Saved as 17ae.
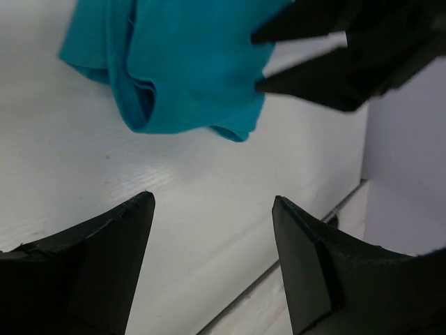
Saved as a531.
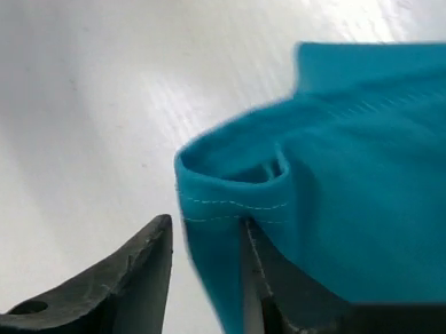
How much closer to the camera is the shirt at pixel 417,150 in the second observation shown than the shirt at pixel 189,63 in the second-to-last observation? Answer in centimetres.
7.1 cm

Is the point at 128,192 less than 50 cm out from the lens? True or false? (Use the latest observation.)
True

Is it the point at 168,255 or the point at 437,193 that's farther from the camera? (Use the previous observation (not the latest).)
The point at 437,193

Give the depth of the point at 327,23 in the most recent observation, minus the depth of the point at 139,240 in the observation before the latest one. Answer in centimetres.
6.1 cm

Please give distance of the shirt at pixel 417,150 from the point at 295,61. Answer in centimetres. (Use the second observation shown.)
6.8 cm

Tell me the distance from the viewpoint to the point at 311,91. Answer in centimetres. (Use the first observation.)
20.6 cm

